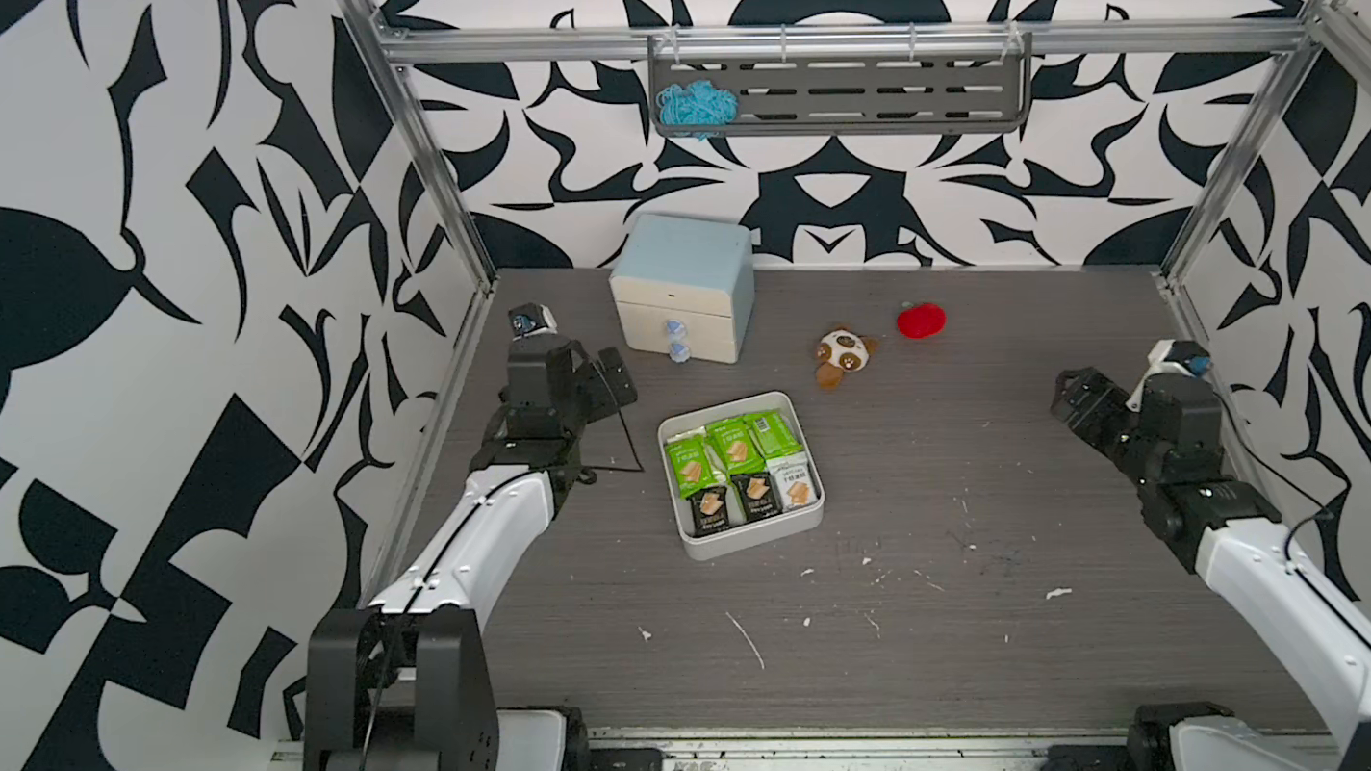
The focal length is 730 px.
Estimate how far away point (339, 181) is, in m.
0.906
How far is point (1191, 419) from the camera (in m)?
0.624
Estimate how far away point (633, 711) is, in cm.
81.1
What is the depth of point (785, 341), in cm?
111.0
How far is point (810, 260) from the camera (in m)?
1.247
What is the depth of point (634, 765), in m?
0.765
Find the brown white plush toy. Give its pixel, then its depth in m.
(842, 349), 1.080 m
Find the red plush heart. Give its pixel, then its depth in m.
(919, 321), 1.141 m
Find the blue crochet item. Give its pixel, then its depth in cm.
(704, 109), 92.0 cm
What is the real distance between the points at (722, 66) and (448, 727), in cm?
82.8
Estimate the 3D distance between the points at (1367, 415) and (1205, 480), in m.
0.379
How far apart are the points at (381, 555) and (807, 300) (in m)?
0.703
